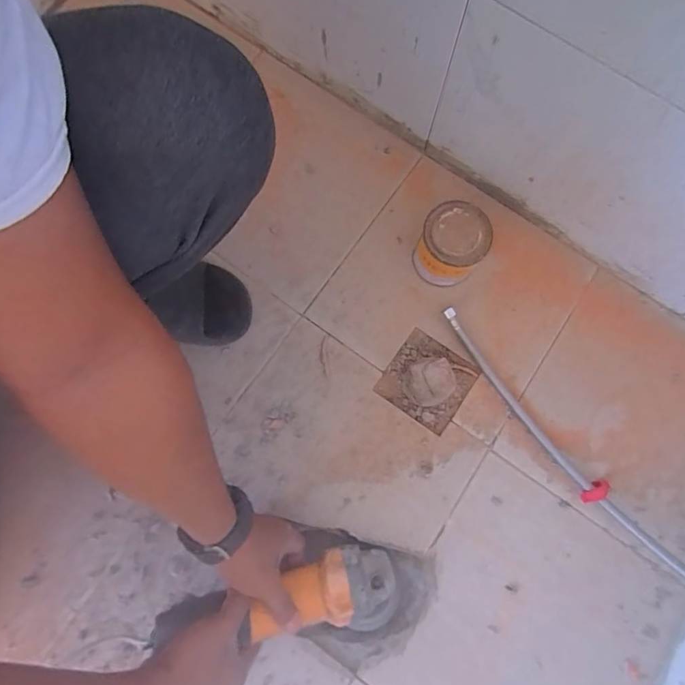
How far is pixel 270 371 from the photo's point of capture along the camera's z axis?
614 millimetres

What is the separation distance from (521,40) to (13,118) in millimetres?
405

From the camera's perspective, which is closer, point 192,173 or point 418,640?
point 192,173

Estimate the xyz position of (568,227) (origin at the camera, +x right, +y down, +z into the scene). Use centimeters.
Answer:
(30.3, -15.6, 58.3)

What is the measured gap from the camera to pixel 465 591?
1.885ft

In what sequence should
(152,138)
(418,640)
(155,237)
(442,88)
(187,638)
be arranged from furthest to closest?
1. (418,640)
2. (442,88)
3. (187,638)
4. (155,237)
5. (152,138)

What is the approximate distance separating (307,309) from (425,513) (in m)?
0.30

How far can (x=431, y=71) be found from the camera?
49.3cm

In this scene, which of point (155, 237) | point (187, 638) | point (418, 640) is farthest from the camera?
point (418, 640)

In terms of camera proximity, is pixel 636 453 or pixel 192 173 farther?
pixel 636 453

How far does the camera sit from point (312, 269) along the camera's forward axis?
63.1 centimetres

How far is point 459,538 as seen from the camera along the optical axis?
0.58 m

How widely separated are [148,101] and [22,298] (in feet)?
0.37

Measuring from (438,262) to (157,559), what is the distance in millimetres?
488

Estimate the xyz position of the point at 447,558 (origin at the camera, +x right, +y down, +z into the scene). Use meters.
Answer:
(0.129, 0.254, 0.578)

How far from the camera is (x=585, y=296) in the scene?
602mm

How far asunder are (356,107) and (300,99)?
9.0cm

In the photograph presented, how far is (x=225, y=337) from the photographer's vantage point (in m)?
0.60

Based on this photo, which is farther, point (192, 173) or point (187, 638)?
point (187, 638)

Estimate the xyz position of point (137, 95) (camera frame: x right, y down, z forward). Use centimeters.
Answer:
(-9.9, -12.1, 21.6)

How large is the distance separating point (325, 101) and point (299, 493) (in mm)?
560

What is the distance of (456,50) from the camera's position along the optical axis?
0.44 metres

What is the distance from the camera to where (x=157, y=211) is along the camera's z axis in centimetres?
25.9
